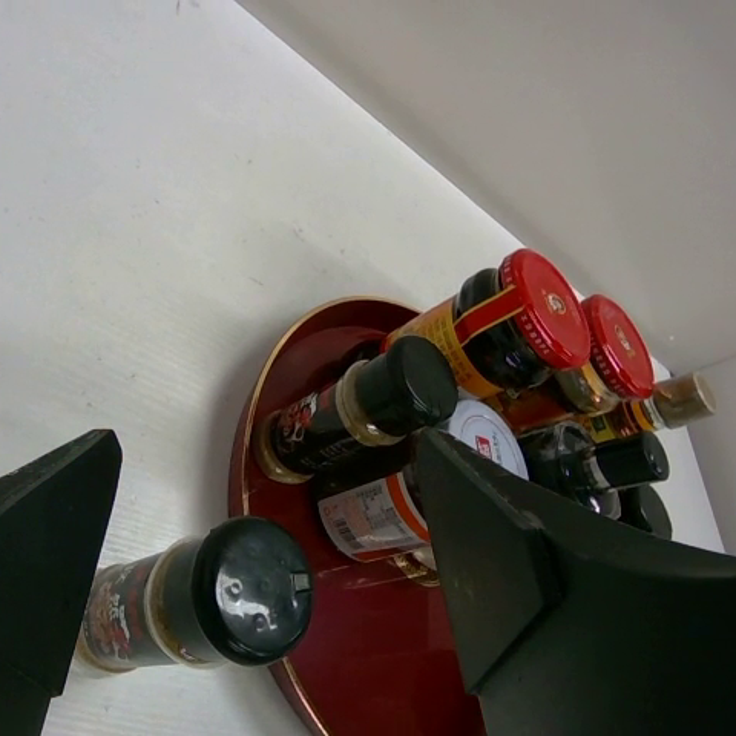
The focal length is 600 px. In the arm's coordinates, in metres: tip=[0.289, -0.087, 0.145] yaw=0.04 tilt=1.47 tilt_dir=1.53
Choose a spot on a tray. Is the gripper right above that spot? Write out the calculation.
Tray: at (365, 652)
Where the gripper would land: (62, 557)
Gap right in the picture: about 0.164 m
Gap up in the picture: about -0.023 m
Picture right, in the arm's axes = (cos(yaw), sin(yaw)) = (cos(0.04), sin(0.04)) = (0.999, 0.040)
Picture up, in the arm's axes = (-sin(yaw), cos(yaw)) = (-0.040, 0.999)
Move = gap right * picture right + gap up * picture up = 0.164 * (0.999, 0.040) + (-0.023) * (-0.040, 0.999) = (0.165, -0.016) m
Goal = tip + move = (0.289, -0.087) + (0.165, -0.016) = (0.454, -0.103) m
Length of the move = sqrt(0.165^2 + (-0.016)^2) = 0.166 m
Lined up (within 0.02 m)? 0.166 >= 0.02, so no
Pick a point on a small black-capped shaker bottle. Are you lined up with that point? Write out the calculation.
Small black-capped shaker bottle: at (207, 594)
Where the gripper would land: (62, 557)
Gap right in the picture: about 0.005 m
Gap up in the picture: about -0.031 m
Picture right, in the arm's axes = (cos(yaw), sin(yaw)) = (cos(0.04), sin(0.04)) = (0.999, 0.040)
Picture up, in the arm's axes = (-sin(yaw), cos(yaw)) = (-0.040, 0.999)
Move = gap right * picture right + gap up * picture up = 0.005 * (0.999, 0.040) + (-0.031) * (-0.040, 0.999) = (0.006, -0.031) m
Goal = tip + move = (0.289, -0.087) + (0.006, -0.031) = (0.295, -0.118) m
Length of the move = sqrt(0.006^2 + (-0.031)^2) = 0.032 m
Lined up (within 0.02 m)? 0.032 >= 0.02, so no
